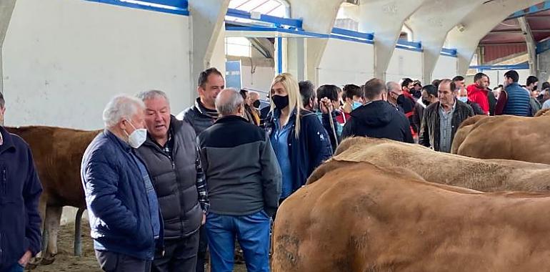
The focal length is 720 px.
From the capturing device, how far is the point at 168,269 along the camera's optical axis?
4.39 meters

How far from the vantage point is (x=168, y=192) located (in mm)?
4164

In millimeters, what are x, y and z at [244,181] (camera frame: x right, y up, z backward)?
(-207, -310, -4887)

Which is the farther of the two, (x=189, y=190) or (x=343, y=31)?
(x=343, y=31)

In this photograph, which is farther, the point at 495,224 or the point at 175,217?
the point at 175,217

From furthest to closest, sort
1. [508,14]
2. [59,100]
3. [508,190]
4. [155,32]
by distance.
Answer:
[508,14] > [155,32] > [59,100] > [508,190]

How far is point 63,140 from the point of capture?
756cm

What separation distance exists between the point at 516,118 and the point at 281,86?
2182 mm

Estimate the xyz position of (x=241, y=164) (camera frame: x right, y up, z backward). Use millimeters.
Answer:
(-226, -197, -4871)

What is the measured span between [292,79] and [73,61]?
17.1 feet

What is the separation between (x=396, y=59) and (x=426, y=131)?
14.2m

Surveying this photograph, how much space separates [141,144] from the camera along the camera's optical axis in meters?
3.90

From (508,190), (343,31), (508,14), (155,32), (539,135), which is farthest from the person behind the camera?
(508,14)

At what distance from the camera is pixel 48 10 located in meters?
9.48

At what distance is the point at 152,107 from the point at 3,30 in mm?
5041

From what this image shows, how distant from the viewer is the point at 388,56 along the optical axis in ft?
66.2

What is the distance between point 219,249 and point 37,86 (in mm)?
5320

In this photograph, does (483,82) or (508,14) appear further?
(508,14)

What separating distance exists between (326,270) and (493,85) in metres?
30.3

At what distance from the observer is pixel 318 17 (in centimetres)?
1683

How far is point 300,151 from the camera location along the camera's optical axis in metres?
5.77

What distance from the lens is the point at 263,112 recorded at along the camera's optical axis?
7078 mm

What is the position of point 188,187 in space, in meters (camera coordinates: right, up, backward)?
(-0.52, -0.31, -4.31)
